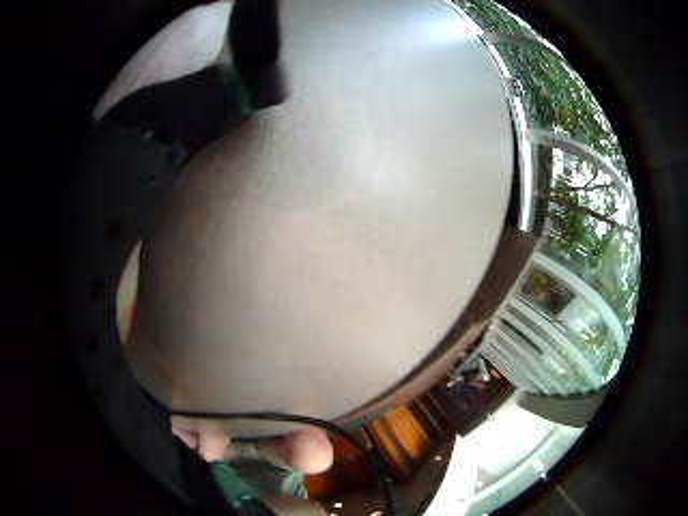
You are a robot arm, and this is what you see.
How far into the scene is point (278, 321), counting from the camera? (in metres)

0.09 m

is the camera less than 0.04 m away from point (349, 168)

no

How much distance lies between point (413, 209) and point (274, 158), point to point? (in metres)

0.08 m

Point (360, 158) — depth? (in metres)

0.07 m

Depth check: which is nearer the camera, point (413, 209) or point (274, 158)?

point (274, 158)

